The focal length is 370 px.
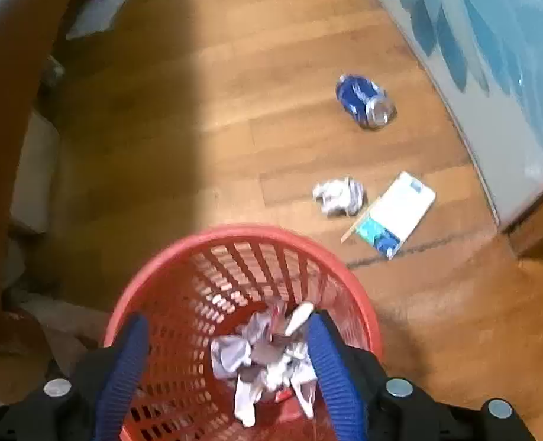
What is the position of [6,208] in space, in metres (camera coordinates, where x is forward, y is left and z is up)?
(0.356, 0.321, 0.017)

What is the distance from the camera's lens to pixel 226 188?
0.662 meters

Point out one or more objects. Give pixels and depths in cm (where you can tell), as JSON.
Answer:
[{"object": "crumpled white paper", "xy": [337, 196], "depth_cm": 59.5}, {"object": "red mesh basket", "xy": [245, 233]}, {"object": "flat white-and-teal carton", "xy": [396, 214], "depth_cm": 59.0}, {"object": "blue can", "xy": [367, 101], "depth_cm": 62.5}]

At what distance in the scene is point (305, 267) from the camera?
0.377 metres

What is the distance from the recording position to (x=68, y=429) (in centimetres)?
5.8

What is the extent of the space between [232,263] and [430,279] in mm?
334

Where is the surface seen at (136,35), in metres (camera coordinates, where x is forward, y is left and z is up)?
(0.890, 0.371, 0.535)

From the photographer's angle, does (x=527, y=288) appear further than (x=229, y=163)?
No

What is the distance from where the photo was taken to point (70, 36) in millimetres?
971

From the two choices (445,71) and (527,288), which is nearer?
(527,288)

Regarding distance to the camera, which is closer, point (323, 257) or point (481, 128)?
point (323, 257)

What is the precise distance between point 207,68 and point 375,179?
1.508ft

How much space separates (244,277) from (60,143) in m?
0.658

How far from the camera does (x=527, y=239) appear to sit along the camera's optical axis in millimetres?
476

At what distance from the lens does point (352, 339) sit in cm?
37.1

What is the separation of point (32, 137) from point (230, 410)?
0.715 m

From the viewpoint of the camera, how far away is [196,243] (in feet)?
1.179

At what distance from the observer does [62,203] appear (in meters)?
0.723
